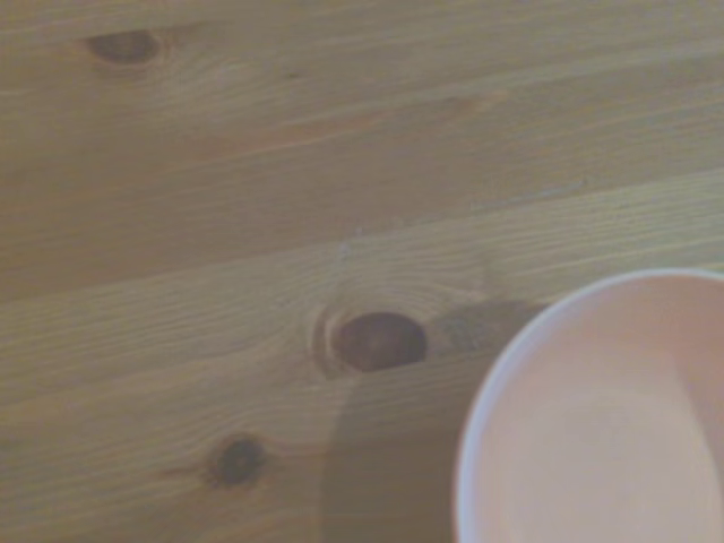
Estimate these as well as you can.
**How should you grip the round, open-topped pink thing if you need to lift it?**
Gently pinch its rim

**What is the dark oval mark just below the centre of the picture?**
A knot in the wood

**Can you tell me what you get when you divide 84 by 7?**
It's twelve

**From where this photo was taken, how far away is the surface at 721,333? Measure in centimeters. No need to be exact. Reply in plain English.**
Approximately 22 cm.

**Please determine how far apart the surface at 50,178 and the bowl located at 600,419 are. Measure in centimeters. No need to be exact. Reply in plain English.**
roughly 21 cm

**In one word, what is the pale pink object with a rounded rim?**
Bowl

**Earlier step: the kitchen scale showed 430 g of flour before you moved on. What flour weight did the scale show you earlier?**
The scale showed 430 g of flour.

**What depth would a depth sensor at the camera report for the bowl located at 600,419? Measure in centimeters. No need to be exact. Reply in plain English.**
23 cm from the camera.

